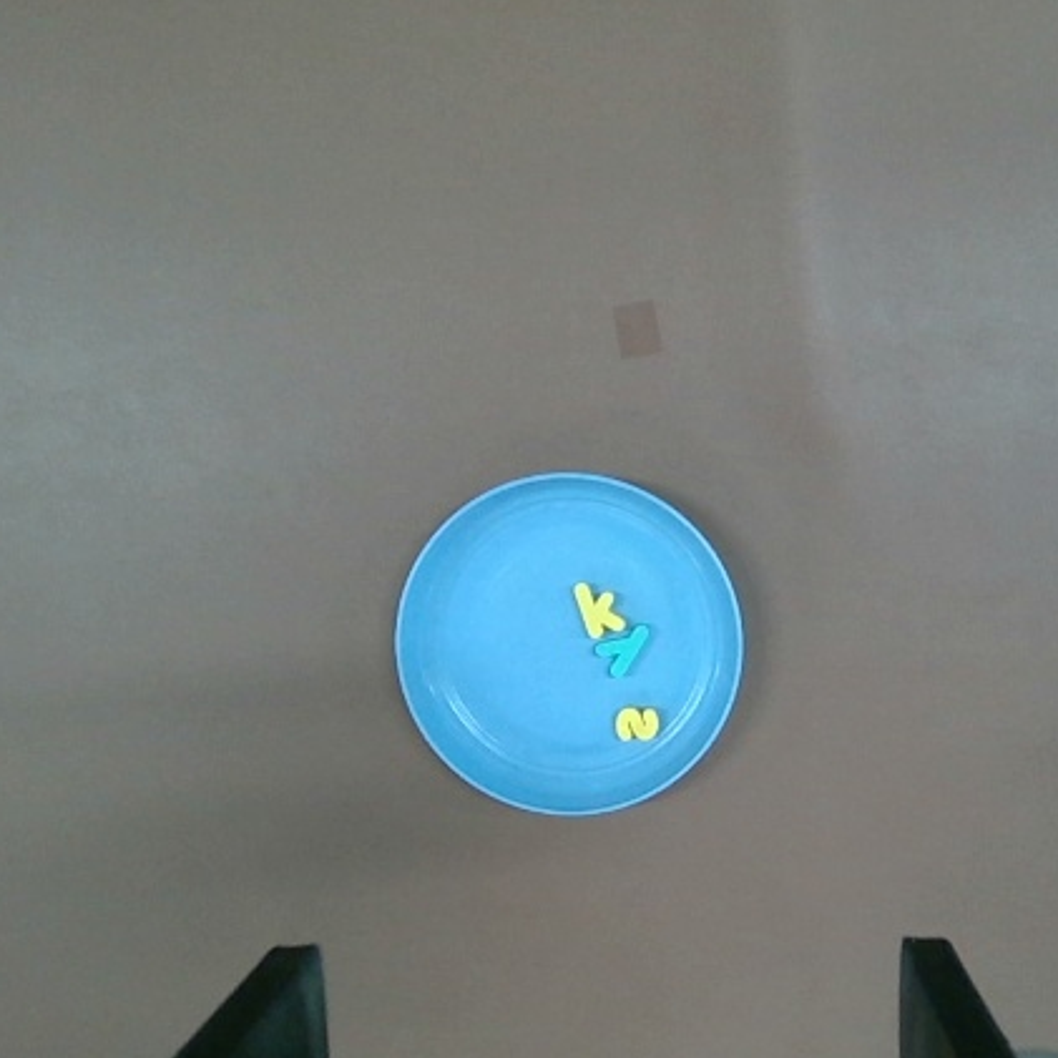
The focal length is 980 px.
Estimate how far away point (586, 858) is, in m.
0.595
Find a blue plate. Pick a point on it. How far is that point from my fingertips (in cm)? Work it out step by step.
Where the fingertips would meet: at (617, 959), depth ≈ 16.4 cm
Blue plate: at (516, 694), depth ≈ 57.9 cm
Ahead = object depth − fingertip depth = 57.9 − 16.4 = 41.5 cm
Right of the fingertips ≈ -8.6 cm
Down from the fingertips ≈ -0.1 cm
Total distance = √(ahead² + right² + down²) = √(41.5² + (-8.6)² + (-0.1)²) = 42.4 cm
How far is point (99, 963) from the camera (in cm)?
60.1
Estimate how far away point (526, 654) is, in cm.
57.6
